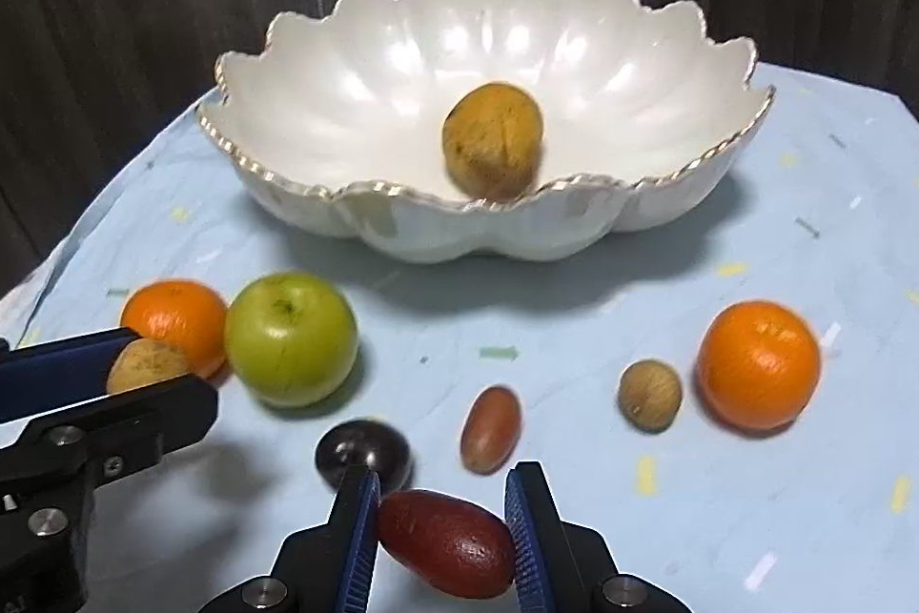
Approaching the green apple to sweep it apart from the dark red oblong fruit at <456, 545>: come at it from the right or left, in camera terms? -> Right.
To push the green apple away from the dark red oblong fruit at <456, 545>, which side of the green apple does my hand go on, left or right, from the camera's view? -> Right.
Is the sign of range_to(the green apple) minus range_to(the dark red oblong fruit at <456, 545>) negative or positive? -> Positive.
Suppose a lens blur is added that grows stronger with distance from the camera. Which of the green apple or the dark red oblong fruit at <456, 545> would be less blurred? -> The dark red oblong fruit.
